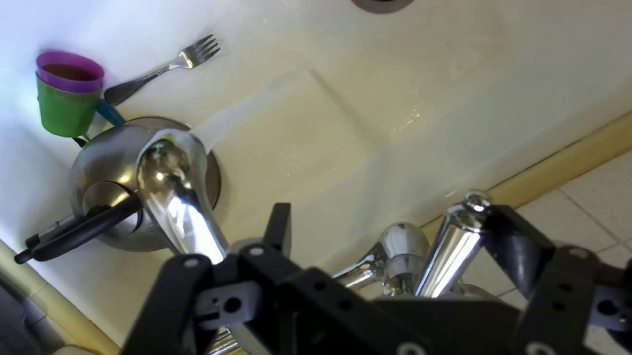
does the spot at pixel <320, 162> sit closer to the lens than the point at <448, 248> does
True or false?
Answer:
false
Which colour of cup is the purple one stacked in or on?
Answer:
The green one
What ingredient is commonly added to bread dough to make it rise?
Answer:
Yeast
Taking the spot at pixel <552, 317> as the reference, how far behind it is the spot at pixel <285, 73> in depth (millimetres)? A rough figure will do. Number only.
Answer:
419
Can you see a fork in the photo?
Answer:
Yes
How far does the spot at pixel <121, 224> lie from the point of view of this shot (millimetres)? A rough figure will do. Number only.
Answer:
452
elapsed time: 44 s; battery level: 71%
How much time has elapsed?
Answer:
44 s
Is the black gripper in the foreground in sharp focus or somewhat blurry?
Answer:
Somewhat blurry
